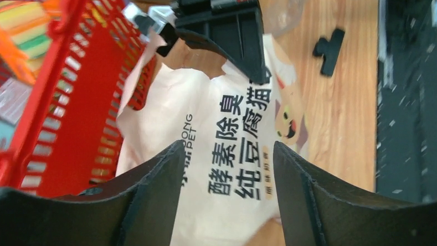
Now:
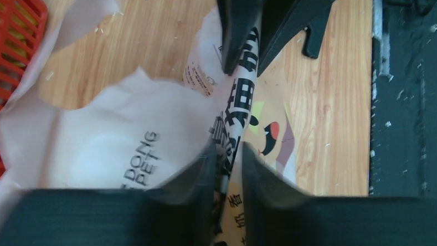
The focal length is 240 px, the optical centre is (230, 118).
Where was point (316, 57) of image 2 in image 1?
[331, 76]
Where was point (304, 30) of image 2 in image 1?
[322, 57]
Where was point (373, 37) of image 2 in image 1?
[378, 59]
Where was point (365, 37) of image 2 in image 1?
[372, 59]
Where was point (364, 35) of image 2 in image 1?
[371, 58]
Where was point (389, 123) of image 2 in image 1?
[392, 123]
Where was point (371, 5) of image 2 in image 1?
[376, 36]
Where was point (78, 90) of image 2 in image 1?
hidden
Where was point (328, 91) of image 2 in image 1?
[341, 99]
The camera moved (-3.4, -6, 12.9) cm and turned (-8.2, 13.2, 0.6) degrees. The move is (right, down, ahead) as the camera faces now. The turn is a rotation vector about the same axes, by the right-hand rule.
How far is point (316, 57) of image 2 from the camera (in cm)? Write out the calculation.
In image 1: (331, 76)
Lens distortion: small
Corrected for the turn = (331, 76) rotated by (8.2, -13.2, -0.6) degrees = (272, 43)
Shift in x = 272 - 316 = -44 px
Pixels from centre = 272 - 230 = 42 px
Depth = (focal length * move right - pixels from centre * move ahead) / shift = (240 * (-3.4) - 42 * 12.9) / (-44) = (-816 - 541.8) / (-44) = -1357.8 / (-44) = 30.9 cm
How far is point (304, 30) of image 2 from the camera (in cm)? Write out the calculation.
In image 1: (322, 57)
Lens distortion: small
Corrected for the turn = (322, 57) rotated by (8.2, -13.2, -0.6) degrees = (265, 23)
Shift in x = 265 - 304 = -39 px
Pixels from centre = 265 - 230 = 35 px
Depth = (focal length * move right - pixels from centre * move ahead) / shift = (240 * (-3.4) - 35 * 12.9) / (-39) = (-816 - 451.5) / (-39) = -1267.5 / (-39) = 32.5 cm
